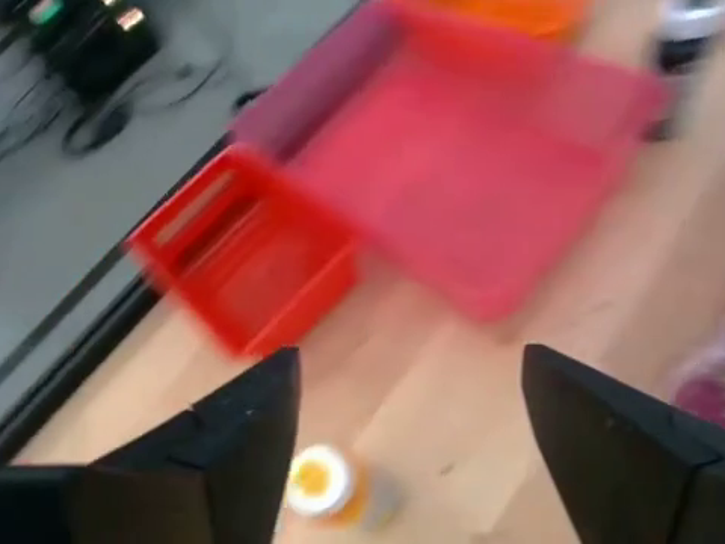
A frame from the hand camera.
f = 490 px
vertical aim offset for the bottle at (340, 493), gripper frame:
down: 4.1 in
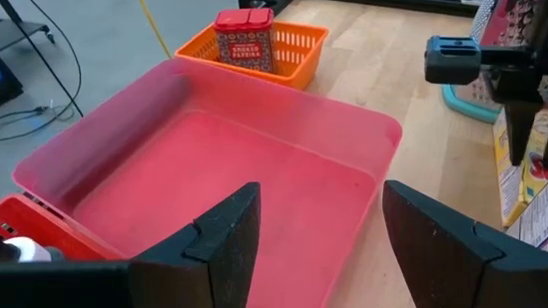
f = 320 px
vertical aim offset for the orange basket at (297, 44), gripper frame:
up: 1.0 in
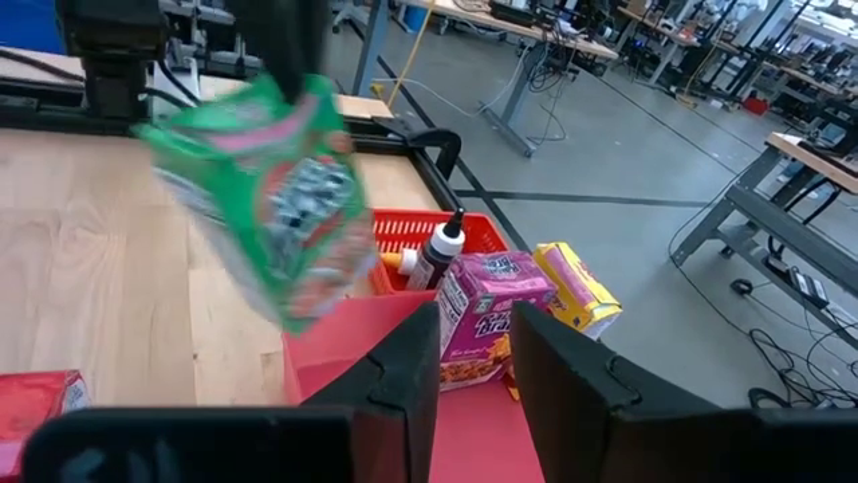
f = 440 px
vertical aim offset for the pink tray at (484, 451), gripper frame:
down: 8.6 in
